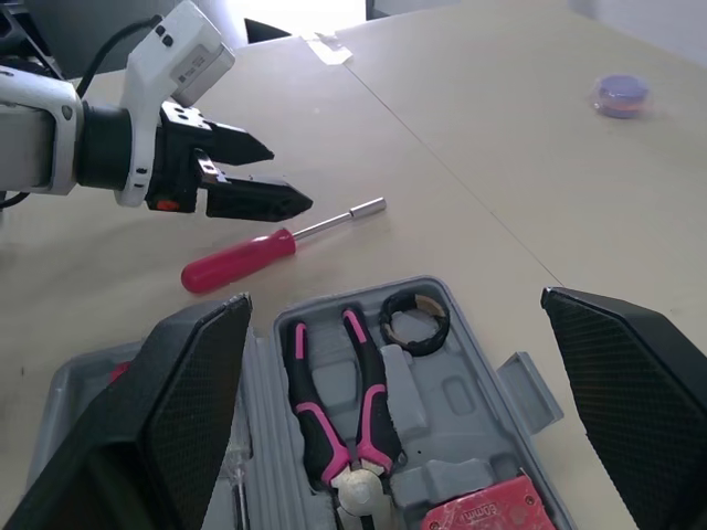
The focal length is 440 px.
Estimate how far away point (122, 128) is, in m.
0.252
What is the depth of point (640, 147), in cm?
42.4
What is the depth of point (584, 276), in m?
0.313
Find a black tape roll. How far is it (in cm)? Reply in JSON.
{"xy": [405, 300], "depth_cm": 28.5}
